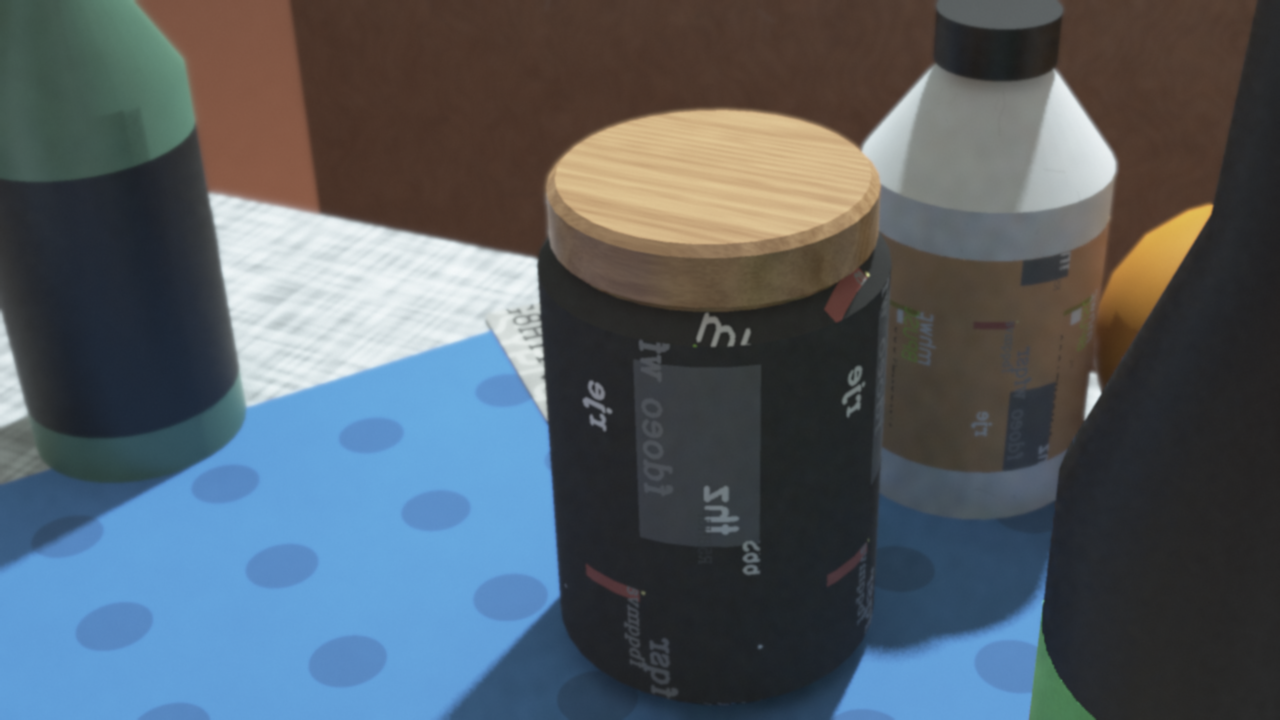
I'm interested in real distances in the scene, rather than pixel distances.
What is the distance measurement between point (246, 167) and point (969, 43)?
83.61 inches

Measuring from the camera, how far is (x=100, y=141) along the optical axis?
1.390 feet

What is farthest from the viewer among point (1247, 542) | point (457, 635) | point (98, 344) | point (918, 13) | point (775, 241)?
point (918, 13)

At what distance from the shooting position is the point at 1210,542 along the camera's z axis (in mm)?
198

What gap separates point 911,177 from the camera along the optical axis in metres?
0.410

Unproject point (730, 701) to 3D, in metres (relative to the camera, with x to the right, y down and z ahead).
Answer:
(0.020, 0.077, 0.381)

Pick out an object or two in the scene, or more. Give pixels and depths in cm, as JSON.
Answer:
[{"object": "bottle", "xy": [989, 264], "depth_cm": 40.8}]

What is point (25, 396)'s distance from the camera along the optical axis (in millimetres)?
473

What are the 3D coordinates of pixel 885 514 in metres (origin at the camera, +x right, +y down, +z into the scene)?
(0.065, 0.041, 0.450)

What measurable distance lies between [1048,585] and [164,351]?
0.296m

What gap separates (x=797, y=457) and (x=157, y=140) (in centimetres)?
19.4

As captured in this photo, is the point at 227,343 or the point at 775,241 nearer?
the point at 775,241

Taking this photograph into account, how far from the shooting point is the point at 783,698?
0.390 metres

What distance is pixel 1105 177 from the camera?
1.353 ft

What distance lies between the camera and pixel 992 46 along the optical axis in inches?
15.62

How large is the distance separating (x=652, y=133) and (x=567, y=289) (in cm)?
4.6

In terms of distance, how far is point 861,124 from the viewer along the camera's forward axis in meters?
0.670
